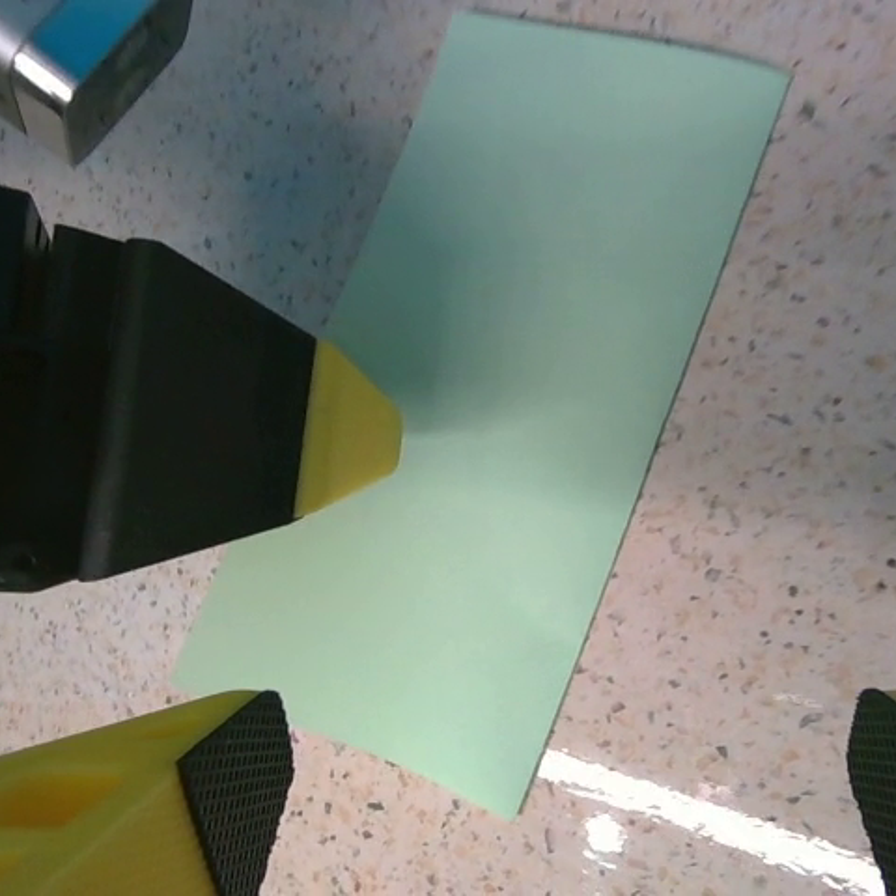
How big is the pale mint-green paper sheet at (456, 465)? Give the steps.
Physical size ≈ 20.5 cm
Edges: (346, 742), (626, 38)
Apparent size = √((626 − 346)² + (742 − 38)²) = 758 px
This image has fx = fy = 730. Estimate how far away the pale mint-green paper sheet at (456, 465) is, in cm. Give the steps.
Distance from the camera = focal length × physical size / apparent size = 730 × 20.5 / 758 = 19.7 cm
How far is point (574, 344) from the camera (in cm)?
18.4
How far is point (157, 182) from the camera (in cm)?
25.4
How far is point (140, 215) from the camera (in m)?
0.257
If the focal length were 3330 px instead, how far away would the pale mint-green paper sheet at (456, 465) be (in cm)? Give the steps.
Distance from the camera = focal length × physical size / apparent size = 3330 × 20.5 / 758 = 90.1 cm
